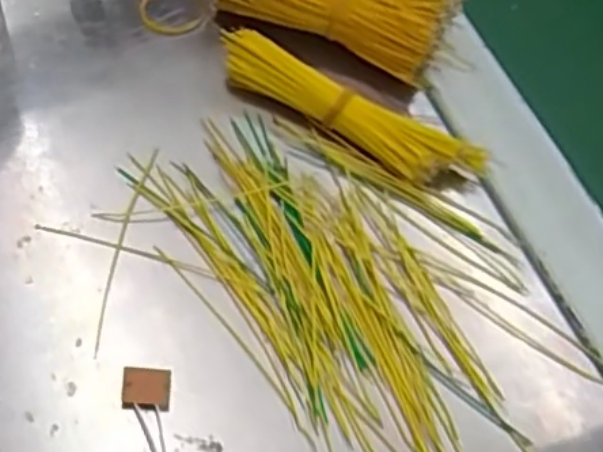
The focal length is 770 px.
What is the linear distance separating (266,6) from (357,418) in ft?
0.608

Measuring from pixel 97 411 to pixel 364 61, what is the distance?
0.668 ft

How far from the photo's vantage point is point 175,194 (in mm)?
308

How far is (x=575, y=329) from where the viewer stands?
0.318 meters

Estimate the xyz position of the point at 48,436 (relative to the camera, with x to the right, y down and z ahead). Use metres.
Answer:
(-0.086, 0.072, 0.251)

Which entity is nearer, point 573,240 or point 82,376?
point 82,376

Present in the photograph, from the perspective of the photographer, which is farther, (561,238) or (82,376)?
(561,238)

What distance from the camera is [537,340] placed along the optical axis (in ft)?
1.021

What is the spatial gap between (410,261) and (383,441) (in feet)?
0.244

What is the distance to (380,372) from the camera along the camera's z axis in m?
0.288

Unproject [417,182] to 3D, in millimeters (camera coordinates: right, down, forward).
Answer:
(46, -18, 332)

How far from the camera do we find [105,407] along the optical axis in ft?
0.858

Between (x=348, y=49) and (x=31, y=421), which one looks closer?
(x=31, y=421)

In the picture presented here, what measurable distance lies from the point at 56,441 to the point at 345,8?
218mm

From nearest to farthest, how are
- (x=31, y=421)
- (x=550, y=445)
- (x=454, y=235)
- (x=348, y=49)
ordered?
(x=31, y=421), (x=550, y=445), (x=454, y=235), (x=348, y=49)

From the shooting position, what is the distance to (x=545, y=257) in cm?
33.1

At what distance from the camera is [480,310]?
1.024 feet

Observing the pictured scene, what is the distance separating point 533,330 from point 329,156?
103 mm

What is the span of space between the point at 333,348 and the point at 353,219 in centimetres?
5.6

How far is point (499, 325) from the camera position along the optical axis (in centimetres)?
31.1

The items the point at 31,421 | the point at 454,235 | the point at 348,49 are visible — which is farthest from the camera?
the point at 348,49

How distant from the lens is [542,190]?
13.63 inches

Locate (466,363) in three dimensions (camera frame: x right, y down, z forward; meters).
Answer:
(0.058, 0.050, 0.299)
